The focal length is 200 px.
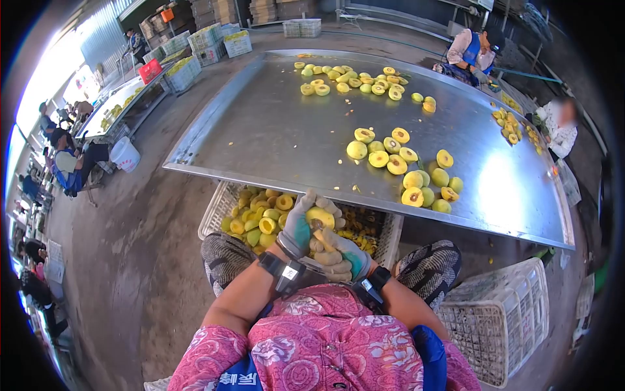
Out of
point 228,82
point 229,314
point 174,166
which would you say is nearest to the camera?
point 229,314

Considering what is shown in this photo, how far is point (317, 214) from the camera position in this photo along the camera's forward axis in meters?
0.391

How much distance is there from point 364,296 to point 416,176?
0.375 m

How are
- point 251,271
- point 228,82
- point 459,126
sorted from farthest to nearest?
1. point 228,82
2. point 459,126
3. point 251,271

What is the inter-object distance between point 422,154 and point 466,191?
0.695 ft

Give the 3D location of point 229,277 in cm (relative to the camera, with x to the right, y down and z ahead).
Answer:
(-20.8, 19.1, 45.6)

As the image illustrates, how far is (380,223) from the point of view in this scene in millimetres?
910

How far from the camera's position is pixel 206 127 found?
0.752m

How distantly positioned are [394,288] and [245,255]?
0.381m

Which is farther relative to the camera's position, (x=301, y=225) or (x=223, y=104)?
(x=223, y=104)

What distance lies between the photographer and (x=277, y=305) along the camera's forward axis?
352 millimetres

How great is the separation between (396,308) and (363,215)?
0.644 meters

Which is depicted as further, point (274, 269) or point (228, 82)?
point (228, 82)

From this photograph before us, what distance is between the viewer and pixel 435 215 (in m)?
0.460

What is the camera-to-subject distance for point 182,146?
678 millimetres

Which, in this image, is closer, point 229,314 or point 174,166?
point 229,314

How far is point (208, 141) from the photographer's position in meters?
0.718

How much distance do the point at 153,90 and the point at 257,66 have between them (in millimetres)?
1995

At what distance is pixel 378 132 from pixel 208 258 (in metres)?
0.689

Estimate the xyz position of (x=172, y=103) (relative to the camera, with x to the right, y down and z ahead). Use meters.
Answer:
(-1.653, -1.182, 1.741)

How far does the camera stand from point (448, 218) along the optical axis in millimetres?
452

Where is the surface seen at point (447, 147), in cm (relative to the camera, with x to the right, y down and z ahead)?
(54.0, -21.8, 63.0)

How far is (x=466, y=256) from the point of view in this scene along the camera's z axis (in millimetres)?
780
